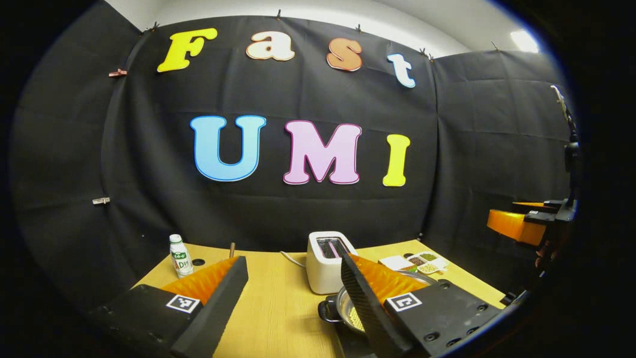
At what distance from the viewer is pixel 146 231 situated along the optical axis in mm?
616

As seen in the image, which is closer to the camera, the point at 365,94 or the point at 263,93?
the point at 263,93

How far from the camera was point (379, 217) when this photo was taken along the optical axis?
97.1 cm

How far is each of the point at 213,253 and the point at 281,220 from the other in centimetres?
35.8

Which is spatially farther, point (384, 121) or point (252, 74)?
point (384, 121)

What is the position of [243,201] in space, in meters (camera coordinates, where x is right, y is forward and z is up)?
(-0.328, 0.804, -0.117)

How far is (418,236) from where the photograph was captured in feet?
3.52

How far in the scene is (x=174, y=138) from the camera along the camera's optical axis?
66.1 centimetres

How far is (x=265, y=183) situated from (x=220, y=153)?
0.25 m

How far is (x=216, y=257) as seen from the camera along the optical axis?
2.093 feet

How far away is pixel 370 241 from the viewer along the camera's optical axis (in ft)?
3.21

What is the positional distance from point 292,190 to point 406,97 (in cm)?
87.3

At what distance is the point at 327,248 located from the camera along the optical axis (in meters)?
0.55

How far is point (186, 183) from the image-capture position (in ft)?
2.32

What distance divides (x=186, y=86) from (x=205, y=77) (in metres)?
0.11

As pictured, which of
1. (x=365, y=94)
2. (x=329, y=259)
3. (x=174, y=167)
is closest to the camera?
(x=329, y=259)

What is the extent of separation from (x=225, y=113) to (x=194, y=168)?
1.031 ft

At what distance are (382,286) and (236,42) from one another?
1.14m

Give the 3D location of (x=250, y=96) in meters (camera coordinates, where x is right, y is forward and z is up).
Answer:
(-0.297, 0.754, 0.425)

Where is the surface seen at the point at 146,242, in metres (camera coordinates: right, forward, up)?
(-0.824, 0.610, -0.381)

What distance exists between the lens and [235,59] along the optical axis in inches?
27.63

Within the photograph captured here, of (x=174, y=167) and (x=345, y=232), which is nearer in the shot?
(x=174, y=167)

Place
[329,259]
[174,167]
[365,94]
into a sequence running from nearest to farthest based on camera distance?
[329,259], [174,167], [365,94]
